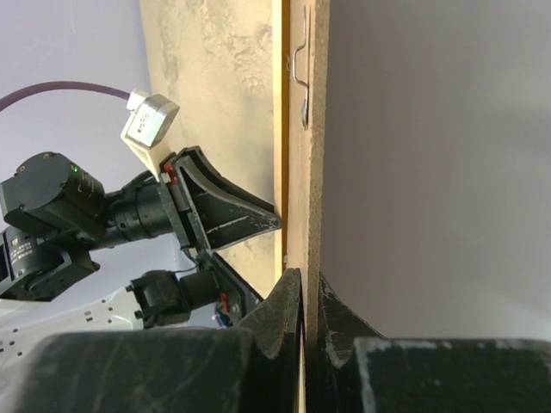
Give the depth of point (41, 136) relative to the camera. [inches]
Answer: Roughly 29.1 inches
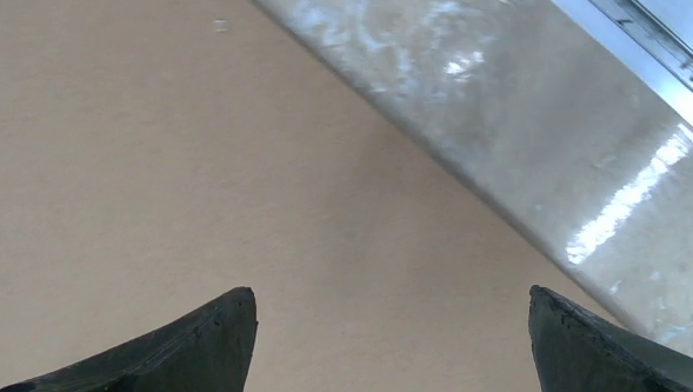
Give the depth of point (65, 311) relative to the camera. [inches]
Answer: Roughly 10.3 inches
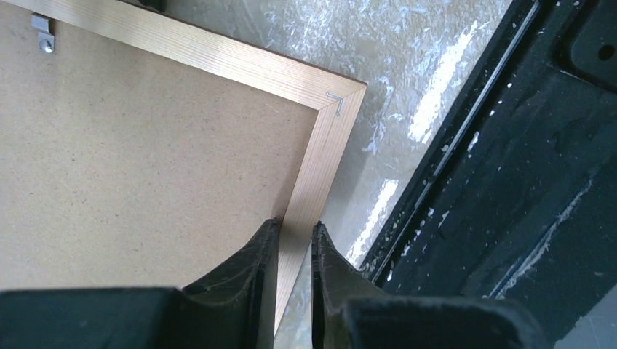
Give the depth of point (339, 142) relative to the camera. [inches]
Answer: Roughly 5.6 inches
